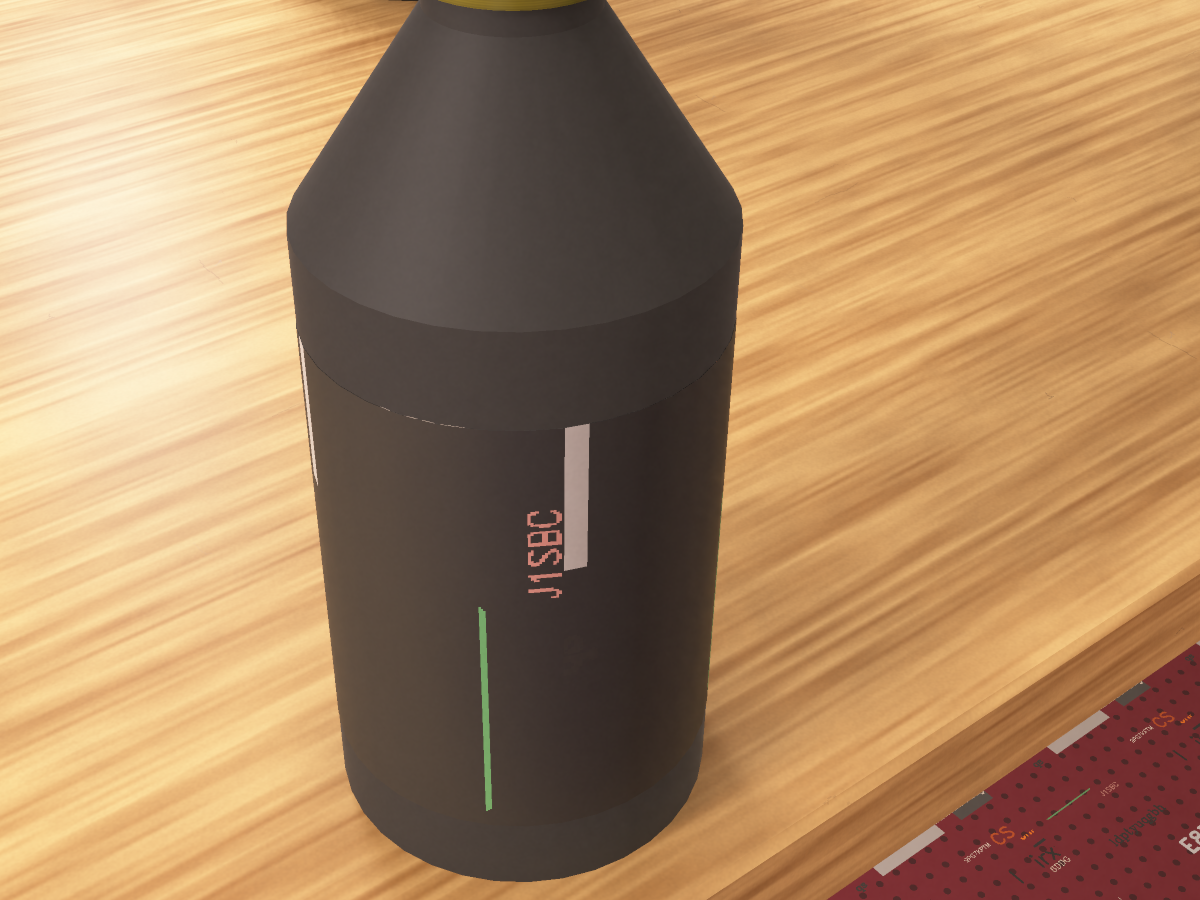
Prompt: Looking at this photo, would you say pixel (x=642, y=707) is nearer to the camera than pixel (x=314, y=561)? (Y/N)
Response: Y.

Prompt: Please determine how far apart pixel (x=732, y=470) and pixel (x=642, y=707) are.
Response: Between pixel (x=732, y=470) and pixel (x=642, y=707), the distance is 123 mm.

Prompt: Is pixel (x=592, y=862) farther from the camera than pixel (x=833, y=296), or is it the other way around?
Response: When pixel (x=592, y=862) and pixel (x=833, y=296) are compared by camera distance, the farther is pixel (x=833, y=296).

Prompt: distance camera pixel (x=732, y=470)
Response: Looking through the camera, pixel (x=732, y=470) is about 391 mm away.

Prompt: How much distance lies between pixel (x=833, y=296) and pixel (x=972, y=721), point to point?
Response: From pixel (x=833, y=296) to pixel (x=972, y=721) it is 160 mm.

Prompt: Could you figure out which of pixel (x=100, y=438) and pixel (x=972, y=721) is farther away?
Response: Between pixel (x=100, y=438) and pixel (x=972, y=721), the one lying at greater depth is pixel (x=100, y=438).

